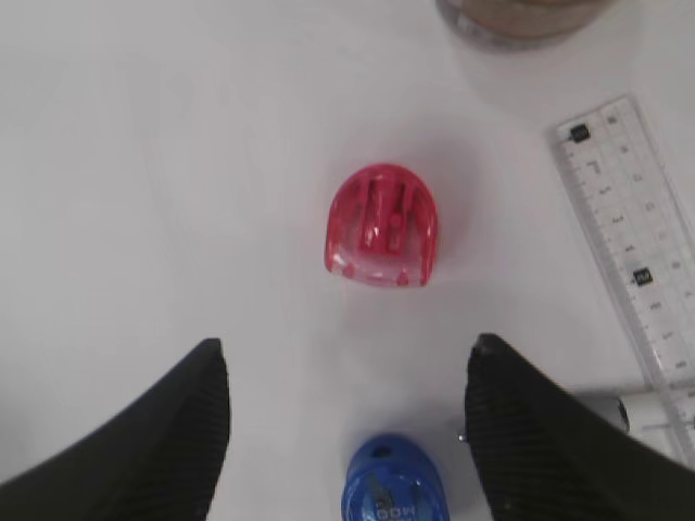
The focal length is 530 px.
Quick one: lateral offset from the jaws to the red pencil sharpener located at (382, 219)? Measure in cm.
1.4 cm right.
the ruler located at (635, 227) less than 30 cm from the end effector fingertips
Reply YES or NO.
YES.
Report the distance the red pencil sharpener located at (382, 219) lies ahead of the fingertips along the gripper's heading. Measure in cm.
6.0 cm.
